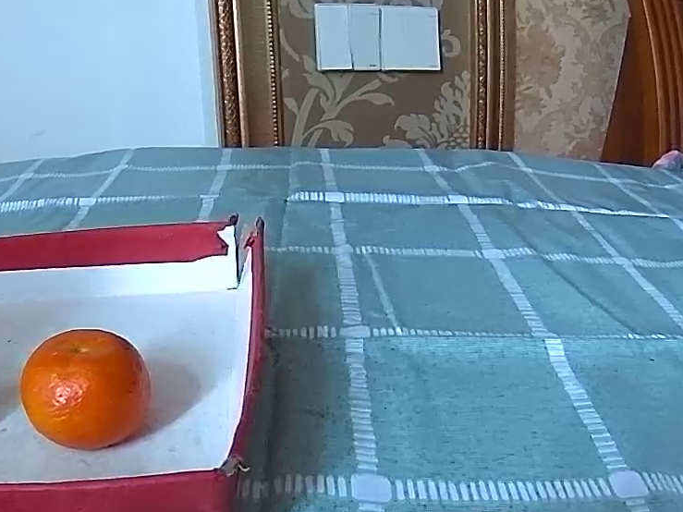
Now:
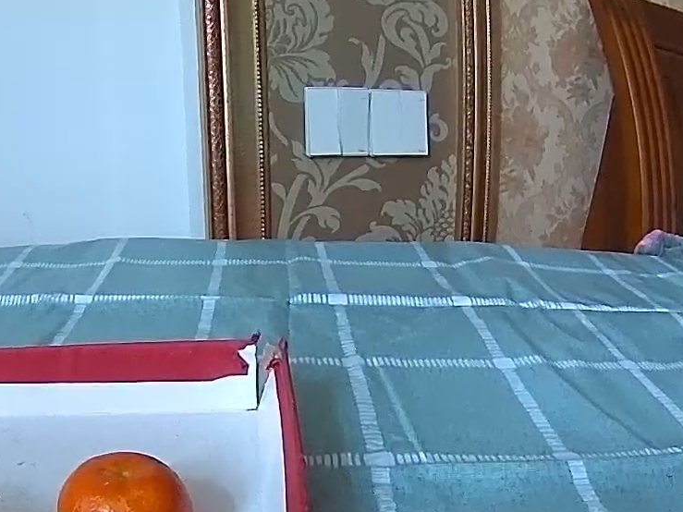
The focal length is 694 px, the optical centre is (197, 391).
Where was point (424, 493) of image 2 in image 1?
[396, 362]
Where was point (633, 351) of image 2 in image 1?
[628, 249]
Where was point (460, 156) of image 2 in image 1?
[473, 72]
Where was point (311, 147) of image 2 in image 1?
[322, 62]
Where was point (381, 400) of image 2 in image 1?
[364, 283]
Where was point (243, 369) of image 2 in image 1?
[223, 249]
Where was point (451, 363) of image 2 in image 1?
[439, 252]
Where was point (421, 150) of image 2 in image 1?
[434, 65]
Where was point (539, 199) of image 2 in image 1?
[556, 116]
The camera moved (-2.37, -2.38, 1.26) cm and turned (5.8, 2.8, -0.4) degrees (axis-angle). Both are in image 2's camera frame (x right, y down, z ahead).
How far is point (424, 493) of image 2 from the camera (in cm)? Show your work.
Same point in image 1: (396, 362)
Lens distortion: too large to triangulate
Depth by eye ≈ 26.4 cm
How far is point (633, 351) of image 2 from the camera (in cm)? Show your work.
Same point in image 1: (628, 249)
Lens distortion: too large to triangulate
Depth by eye ≈ 38.0 cm
